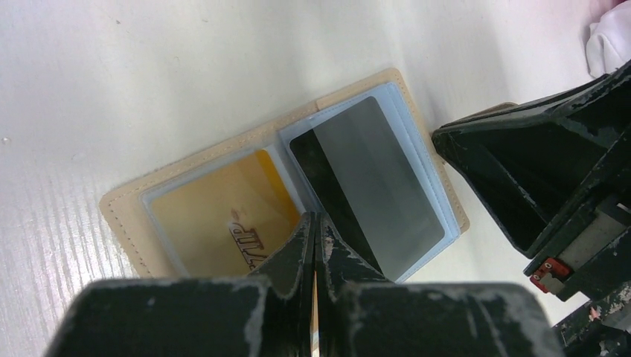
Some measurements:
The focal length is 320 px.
Say how far the spot at pixel (522, 260) is from the spot at pixel (56, 201).
[A] 26 cm
[B] 109 cm
[C] 53 cm
[A] 26 cm
Farther one, the spot at pixel (505, 85) or the spot at pixel (437, 149)?
[A] the spot at pixel (505, 85)
[B] the spot at pixel (437, 149)
[A] the spot at pixel (505, 85)
How much farther away does the spot at pixel (376, 107) sit than the spot at pixel (56, 201)?
[A] 6 cm
[B] 10 cm
[C] 3 cm
[A] 6 cm
Would the spot at pixel (11, 130) be more than 20 cm from the camera in this shot?
[A] Yes
[B] No
[B] No
distance from the spot at pixel (47, 36) to the spot at pixel (11, 130)? Round it.
4 cm
